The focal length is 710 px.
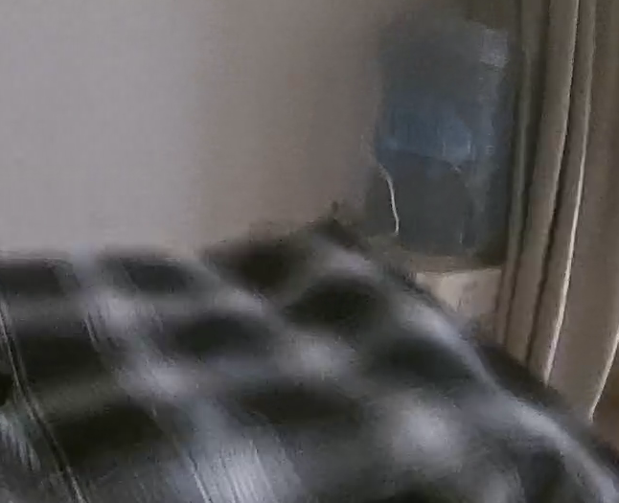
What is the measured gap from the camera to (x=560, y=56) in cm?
108.7

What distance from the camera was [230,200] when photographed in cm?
120.8

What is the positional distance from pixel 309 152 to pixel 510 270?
0.401 metres

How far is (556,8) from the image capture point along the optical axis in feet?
3.543

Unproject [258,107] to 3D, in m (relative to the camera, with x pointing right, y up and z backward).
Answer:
(-0.079, 0.241, -1.177)

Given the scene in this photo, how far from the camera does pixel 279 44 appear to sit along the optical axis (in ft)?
3.790

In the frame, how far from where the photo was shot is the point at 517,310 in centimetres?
121.7

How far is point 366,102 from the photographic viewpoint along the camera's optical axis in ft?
4.188

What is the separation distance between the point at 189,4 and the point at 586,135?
662mm

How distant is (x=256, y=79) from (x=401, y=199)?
1.002 feet

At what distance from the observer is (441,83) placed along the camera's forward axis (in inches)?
44.53

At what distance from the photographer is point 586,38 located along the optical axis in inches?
42.00

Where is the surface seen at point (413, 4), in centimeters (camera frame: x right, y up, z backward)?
(20.4, 45.3, -124.6)

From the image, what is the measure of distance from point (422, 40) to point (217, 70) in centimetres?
34.2

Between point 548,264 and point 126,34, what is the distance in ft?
2.533

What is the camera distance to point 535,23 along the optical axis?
1.110 metres

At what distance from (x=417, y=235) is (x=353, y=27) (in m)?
0.375

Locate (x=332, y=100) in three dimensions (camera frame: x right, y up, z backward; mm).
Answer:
(46, 266, -1241)
